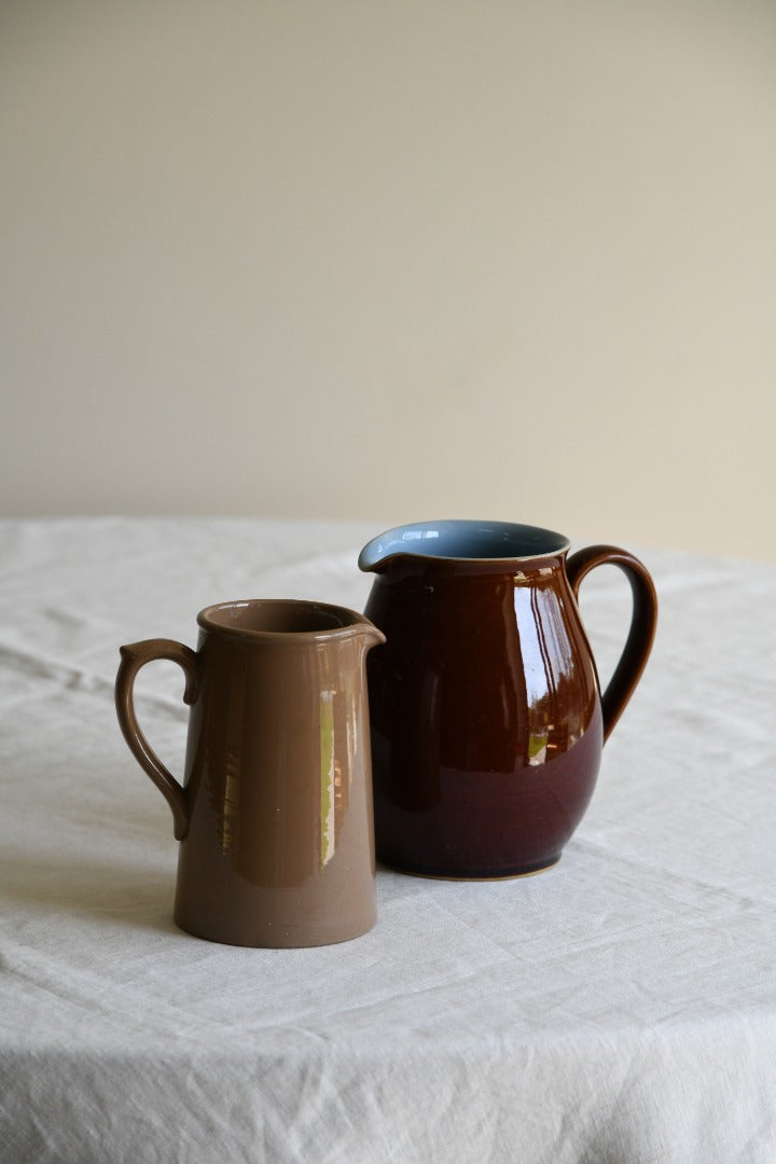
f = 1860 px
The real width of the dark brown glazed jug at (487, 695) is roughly 0.166 m.
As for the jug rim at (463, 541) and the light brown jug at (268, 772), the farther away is the jug rim.
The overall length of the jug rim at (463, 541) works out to 0.105 m.
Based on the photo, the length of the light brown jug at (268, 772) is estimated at 0.151 m.
